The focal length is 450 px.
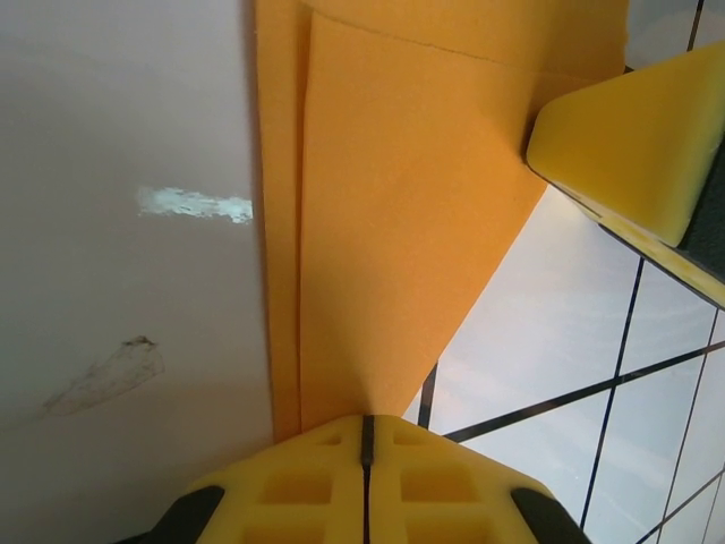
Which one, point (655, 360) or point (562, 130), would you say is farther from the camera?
point (655, 360)

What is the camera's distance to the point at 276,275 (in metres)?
0.08

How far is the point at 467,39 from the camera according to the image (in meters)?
0.09

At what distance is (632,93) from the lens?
0.08 metres

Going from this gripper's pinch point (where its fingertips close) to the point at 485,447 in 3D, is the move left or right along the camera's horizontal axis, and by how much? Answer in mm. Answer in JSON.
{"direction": "right", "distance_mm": 33}

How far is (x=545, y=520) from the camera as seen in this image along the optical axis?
5.6cm

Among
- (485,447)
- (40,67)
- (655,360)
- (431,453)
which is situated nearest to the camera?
(40,67)

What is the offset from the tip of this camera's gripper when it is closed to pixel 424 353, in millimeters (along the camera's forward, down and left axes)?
(7, -17, -13)

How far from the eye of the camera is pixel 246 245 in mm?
72

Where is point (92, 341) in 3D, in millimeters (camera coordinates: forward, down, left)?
(62, 9, 37)

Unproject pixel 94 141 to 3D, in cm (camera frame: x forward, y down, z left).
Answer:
(5.7, -1.7, 3.4)

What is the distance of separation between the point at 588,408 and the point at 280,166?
0.14 m

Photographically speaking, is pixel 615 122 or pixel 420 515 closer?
pixel 420 515

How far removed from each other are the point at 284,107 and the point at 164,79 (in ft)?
0.06

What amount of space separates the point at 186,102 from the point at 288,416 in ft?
0.18

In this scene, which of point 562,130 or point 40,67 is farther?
point 562,130

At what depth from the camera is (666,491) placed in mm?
235

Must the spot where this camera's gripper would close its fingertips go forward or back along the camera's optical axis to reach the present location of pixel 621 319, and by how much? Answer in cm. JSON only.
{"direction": "forward", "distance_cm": 6.4}

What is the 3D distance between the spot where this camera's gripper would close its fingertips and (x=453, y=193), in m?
0.05

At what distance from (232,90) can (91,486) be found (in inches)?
2.44

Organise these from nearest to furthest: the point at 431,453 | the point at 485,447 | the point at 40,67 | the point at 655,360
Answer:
the point at 40,67
the point at 431,453
the point at 485,447
the point at 655,360

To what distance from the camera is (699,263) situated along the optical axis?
3.00 inches

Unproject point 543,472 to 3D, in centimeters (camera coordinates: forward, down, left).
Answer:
(14.8, 6.6, -6.1)

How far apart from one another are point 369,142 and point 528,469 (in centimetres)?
11.8

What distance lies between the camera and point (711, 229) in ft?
0.24

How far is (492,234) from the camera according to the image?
10.5 cm

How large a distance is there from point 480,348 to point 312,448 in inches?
2.17
